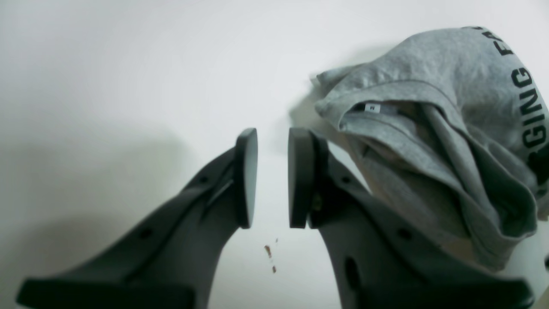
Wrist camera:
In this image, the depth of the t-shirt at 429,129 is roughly 20.5 centimeters.
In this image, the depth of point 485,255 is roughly 20.2 centimeters.
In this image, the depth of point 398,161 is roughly 20.7 centimeters.
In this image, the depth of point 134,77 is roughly 22.4 centimeters.
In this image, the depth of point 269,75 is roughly 24.6 centimeters.
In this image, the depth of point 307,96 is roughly 24.5 centimeters.
